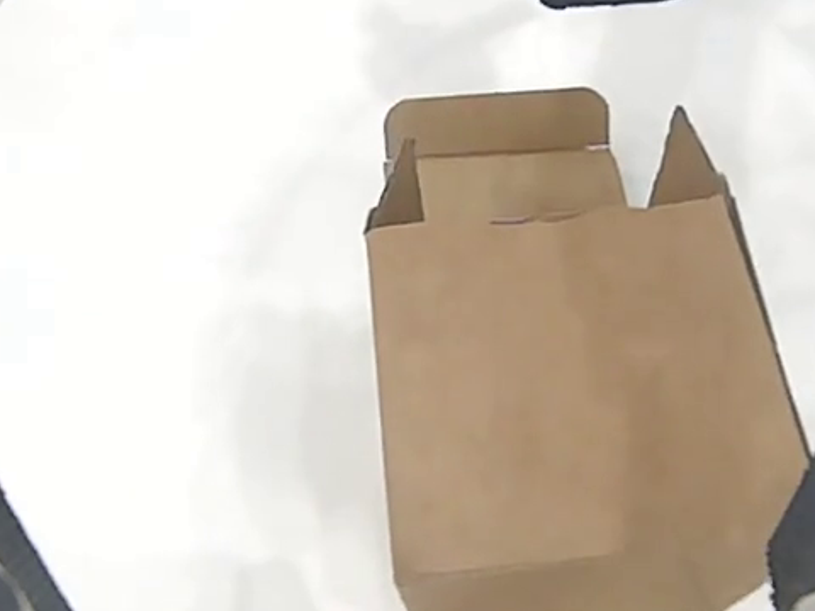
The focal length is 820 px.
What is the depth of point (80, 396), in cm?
26.1
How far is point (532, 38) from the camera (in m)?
0.317
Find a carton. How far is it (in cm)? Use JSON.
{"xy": [564, 386], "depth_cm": 16.4}
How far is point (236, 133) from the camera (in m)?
0.305
